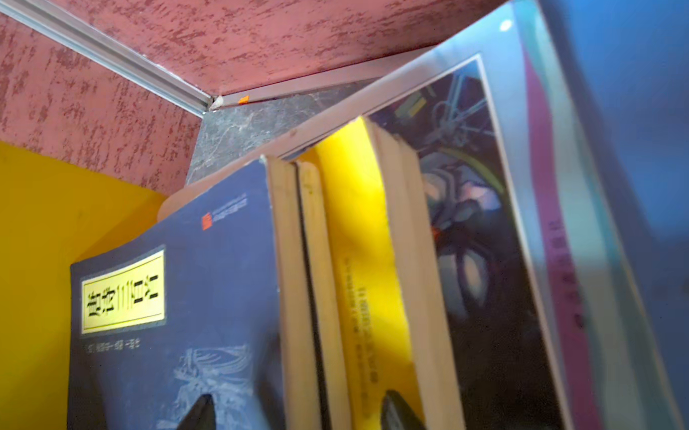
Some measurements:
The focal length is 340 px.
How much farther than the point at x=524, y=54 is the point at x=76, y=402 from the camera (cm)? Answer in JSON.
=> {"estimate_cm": 4.1}
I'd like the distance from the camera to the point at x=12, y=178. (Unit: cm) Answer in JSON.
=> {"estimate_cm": 18.2}
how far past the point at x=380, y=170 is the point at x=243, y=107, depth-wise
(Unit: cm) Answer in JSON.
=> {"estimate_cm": 41.0}
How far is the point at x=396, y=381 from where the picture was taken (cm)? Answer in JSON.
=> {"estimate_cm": 9.7}
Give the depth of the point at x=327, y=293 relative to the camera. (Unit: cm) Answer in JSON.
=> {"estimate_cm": 10.9}
